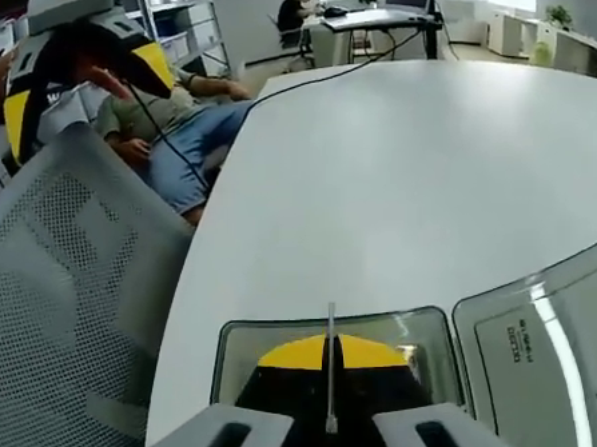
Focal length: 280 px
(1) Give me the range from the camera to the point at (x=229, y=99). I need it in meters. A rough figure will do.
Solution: 1.17
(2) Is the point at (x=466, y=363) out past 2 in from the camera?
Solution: yes
